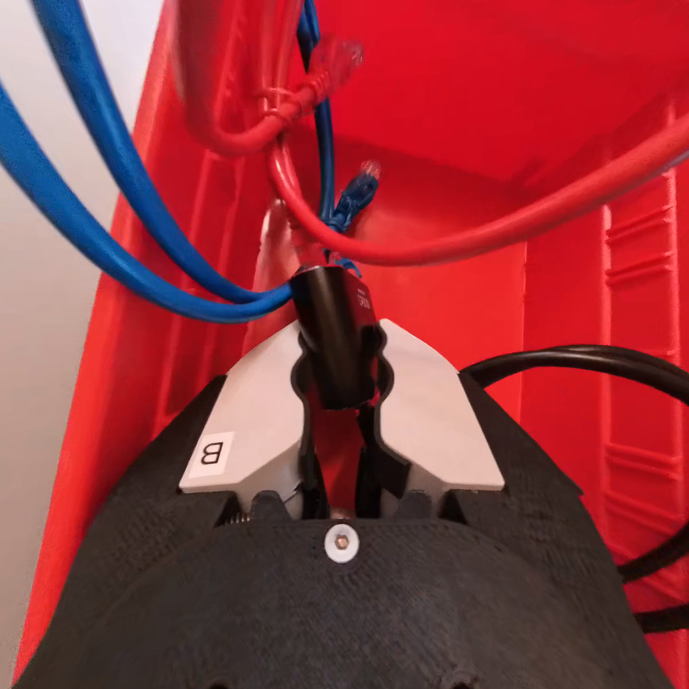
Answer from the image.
straight-line distance the surface at (215, 257) to the surface at (142, 112)	0.048 m.
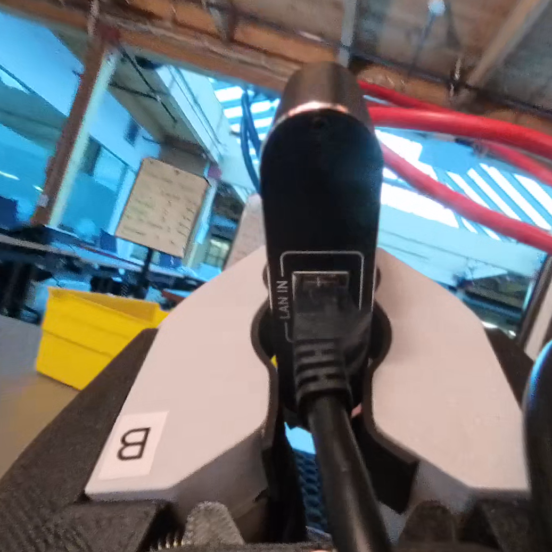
straight-line distance the surface at (60, 154) to the surface at (79, 0)	1.598 m.
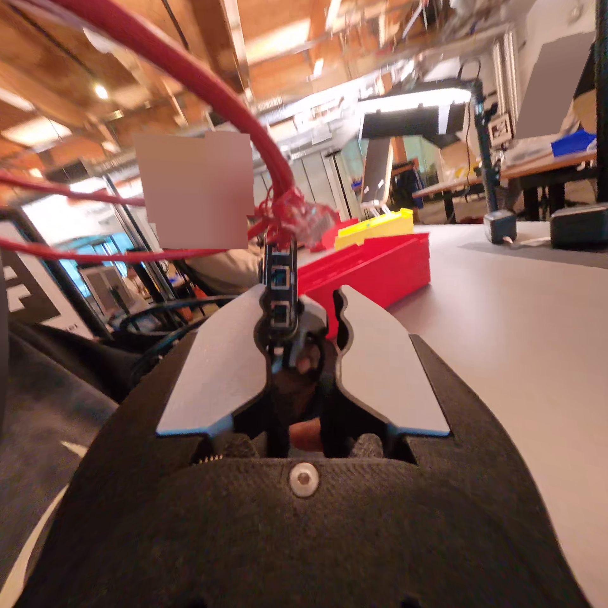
straight-line distance the surface at (32, 433) to the surface at (42, 91)	4.831 m.
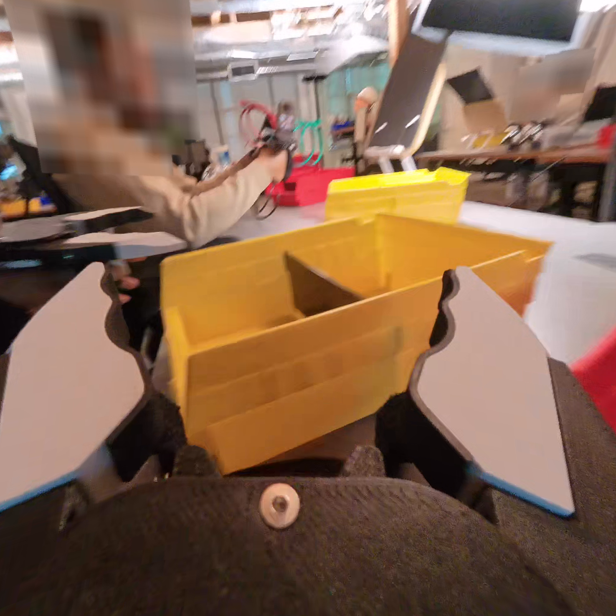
straight-line distance the surface at (551, 8) to the surface at (114, 421)	0.735 m.
